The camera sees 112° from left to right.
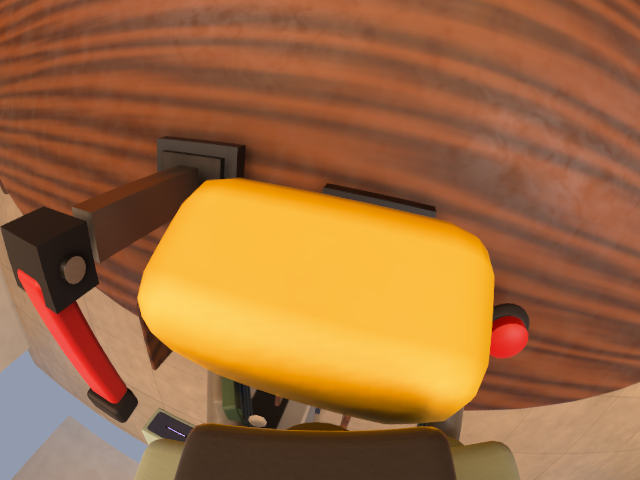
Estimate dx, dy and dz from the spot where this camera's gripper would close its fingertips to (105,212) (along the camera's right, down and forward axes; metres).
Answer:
(-0.197, -0.041, 0.112)

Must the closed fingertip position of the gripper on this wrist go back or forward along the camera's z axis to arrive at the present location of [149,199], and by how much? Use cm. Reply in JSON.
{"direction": "forward", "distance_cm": 17.1}

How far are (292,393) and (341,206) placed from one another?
30 mm

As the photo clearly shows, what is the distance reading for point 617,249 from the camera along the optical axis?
0.310 meters

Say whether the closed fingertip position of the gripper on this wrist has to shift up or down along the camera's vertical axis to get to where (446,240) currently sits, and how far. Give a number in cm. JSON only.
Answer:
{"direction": "up", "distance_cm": 1.7}

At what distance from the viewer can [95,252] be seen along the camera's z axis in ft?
0.814

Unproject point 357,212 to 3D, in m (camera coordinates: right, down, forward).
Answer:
(0.006, -0.004, 0.051)

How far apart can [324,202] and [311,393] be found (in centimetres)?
2.9

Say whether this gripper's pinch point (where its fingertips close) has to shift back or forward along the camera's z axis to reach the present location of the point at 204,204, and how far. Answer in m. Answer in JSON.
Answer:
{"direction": "back", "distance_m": 0.084}

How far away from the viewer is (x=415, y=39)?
294 millimetres

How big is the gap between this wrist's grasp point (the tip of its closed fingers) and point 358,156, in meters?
0.256

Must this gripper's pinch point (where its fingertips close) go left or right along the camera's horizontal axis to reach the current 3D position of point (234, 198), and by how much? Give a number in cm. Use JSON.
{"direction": "left", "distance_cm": 2.0}

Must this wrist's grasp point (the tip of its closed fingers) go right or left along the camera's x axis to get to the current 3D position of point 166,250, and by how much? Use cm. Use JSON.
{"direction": "left", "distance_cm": 3.0}

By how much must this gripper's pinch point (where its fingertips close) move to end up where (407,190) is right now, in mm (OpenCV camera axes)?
(95, -74, 228)

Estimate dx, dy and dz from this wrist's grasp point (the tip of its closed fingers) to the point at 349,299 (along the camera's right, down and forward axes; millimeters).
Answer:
(-2, -9, -93)

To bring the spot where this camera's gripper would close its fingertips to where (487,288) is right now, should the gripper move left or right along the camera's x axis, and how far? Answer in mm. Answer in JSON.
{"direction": "right", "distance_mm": 20}

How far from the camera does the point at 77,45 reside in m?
0.387

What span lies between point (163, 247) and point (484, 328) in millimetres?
51

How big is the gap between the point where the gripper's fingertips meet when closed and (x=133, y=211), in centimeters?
24.6

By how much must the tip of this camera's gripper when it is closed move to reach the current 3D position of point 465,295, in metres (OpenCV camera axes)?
(0.015, -0.009, -0.093)
